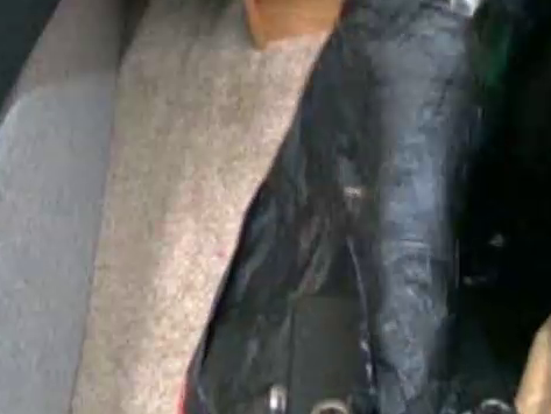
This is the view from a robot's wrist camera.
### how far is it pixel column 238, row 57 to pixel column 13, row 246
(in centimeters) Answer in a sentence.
It's about 39.3 centimetres.

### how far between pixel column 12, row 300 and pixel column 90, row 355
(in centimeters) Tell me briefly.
Roughly 11.3 centimetres.

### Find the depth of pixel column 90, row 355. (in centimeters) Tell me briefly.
Approximately 54.8 centimetres.

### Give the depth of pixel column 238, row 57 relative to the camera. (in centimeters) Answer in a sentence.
I'd say 78.1 centimetres.

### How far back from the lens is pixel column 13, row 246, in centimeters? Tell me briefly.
Looks like 46.5 centimetres.

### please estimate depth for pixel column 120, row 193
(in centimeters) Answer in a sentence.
It's 68.0 centimetres away.

